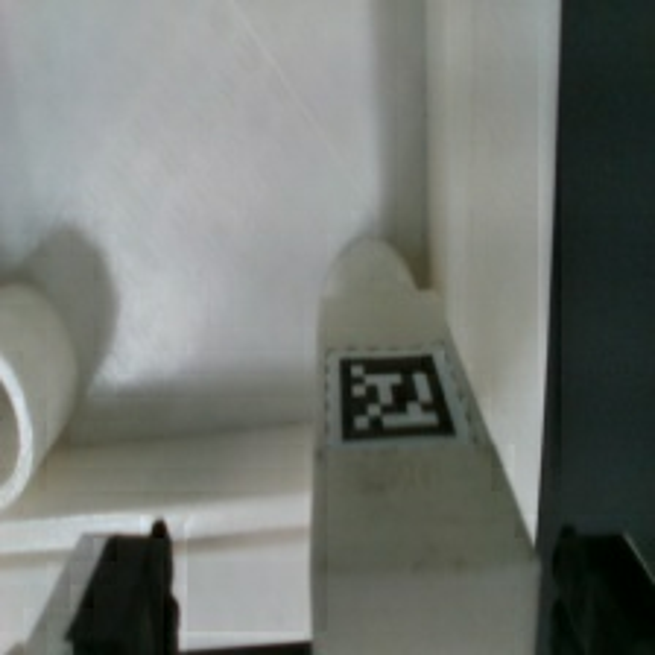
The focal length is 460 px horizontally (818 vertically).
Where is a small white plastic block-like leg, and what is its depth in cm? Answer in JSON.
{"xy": [422, 542], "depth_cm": 6.7}
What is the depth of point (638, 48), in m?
0.136
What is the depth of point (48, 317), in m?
0.143
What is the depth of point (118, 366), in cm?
15.3
